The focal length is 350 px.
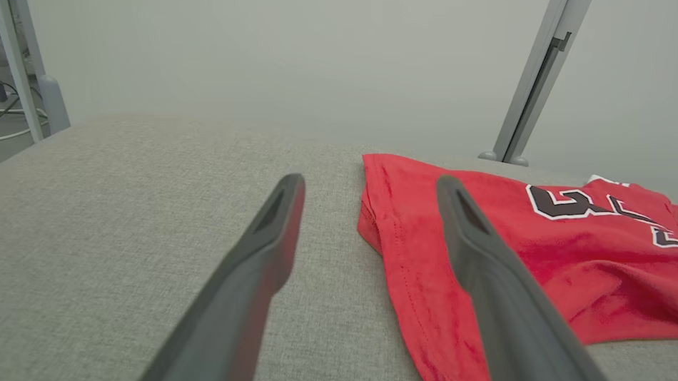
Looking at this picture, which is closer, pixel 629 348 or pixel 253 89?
pixel 629 348

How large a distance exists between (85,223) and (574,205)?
0.388 m

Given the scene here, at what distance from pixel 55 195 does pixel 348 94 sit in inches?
20.20

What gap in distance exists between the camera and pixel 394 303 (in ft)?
0.717

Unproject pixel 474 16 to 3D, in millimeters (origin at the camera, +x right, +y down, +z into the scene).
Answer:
(242, -312, 577)

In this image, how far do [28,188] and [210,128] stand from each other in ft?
0.580

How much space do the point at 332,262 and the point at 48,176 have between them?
10.51 inches

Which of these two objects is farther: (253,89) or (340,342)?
(253,89)

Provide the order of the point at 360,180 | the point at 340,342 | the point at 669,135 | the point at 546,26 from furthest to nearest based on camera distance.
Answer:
the point at 669,135 → the point at 546,26 → the point at 360,180 → the point at 340,342

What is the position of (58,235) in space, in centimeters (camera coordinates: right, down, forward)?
(-19.5, 3.1, 26.5)

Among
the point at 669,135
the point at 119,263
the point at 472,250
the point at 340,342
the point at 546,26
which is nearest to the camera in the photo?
the point at 472,250

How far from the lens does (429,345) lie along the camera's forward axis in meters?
0.197

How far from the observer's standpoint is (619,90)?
59.6 cm

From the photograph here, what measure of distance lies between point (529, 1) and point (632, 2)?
180 mm

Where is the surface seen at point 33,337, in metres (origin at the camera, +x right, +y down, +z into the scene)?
(-0.161, 0.078, 0.204)

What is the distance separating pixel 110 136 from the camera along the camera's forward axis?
1.317 ft

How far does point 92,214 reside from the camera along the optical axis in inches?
11.26

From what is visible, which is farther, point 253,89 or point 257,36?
point 253,89

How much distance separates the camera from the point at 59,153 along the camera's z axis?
1.196 ft

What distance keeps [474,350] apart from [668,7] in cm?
70.6

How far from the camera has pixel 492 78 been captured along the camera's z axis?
2.071 ft

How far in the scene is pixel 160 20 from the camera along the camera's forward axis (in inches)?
27.39

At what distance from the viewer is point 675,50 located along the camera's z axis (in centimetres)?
53.6
